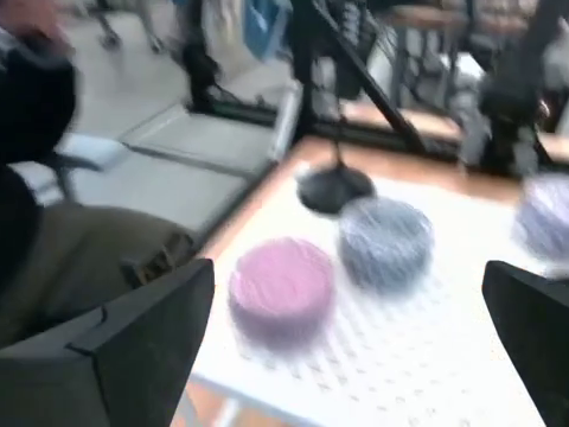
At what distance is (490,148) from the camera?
24.40 inches

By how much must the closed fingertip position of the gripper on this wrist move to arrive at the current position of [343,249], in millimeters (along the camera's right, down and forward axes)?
(19, 6, 142)

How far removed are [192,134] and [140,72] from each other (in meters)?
1.361

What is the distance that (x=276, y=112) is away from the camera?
0.793m

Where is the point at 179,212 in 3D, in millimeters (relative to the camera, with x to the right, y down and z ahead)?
(-517, -4, 1968)

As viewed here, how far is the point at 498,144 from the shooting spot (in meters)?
0.607

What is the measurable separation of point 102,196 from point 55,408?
226.0 centimetres

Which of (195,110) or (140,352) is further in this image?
(195,110)

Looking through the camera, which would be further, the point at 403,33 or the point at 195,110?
the point at 403,33

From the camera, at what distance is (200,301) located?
0.100m

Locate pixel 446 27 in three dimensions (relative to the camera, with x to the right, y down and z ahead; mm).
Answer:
(693, -795, 1576)

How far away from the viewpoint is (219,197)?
204.7 cm

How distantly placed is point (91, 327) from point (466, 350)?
21.2cm

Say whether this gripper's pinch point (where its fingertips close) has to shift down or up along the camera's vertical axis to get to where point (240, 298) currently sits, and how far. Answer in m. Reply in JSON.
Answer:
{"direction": "down", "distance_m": 0.027}

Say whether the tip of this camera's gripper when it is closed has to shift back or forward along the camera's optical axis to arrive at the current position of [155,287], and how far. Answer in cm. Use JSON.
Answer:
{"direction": "back", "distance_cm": 2.1}

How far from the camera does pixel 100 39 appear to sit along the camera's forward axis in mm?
4191

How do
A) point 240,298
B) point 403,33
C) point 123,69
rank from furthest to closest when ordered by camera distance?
point 123,69 → point 403,33 → point 240,298

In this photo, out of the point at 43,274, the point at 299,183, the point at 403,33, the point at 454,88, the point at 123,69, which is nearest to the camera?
the point at 299,183

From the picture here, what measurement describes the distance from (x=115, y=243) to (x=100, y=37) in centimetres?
430.9

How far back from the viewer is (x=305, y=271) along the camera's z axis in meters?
0.216

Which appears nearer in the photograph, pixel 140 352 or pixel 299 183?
pixel 140 352

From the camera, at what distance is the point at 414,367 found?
0.691 ft

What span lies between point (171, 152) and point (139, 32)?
2864 millimetres

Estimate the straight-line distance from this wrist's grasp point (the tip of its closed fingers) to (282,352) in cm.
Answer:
13.3

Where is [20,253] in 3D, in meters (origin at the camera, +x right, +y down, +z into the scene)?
(-0.461, 0.070, 0.713)

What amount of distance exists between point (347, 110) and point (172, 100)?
2.546m

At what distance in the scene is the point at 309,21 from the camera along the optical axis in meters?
0.628
